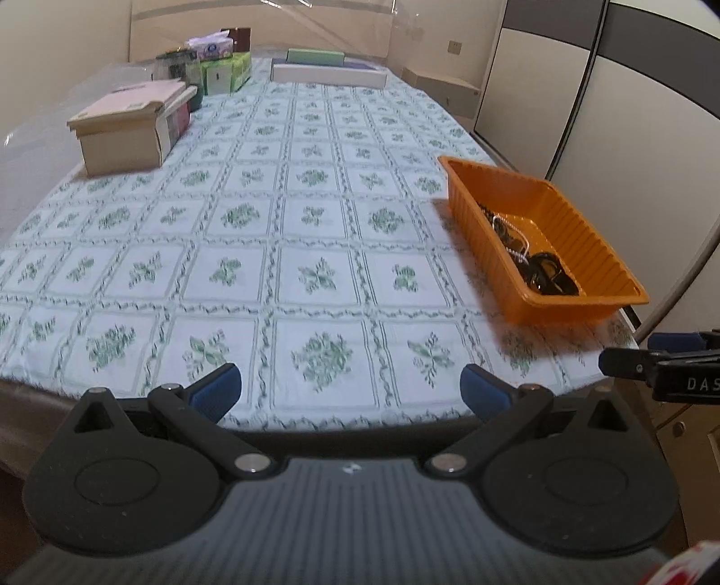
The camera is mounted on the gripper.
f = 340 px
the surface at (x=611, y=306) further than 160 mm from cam Yes.
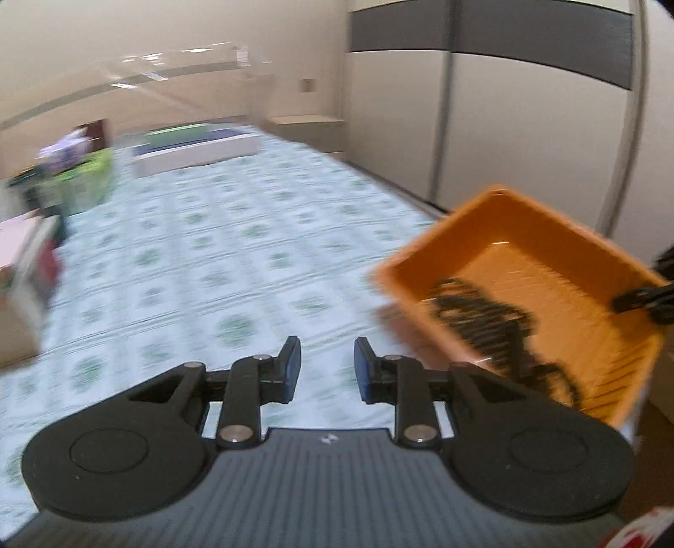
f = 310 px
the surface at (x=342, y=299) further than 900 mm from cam No.
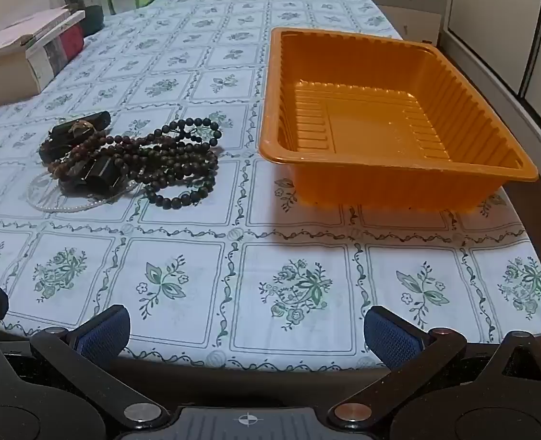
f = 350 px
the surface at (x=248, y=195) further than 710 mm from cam No.
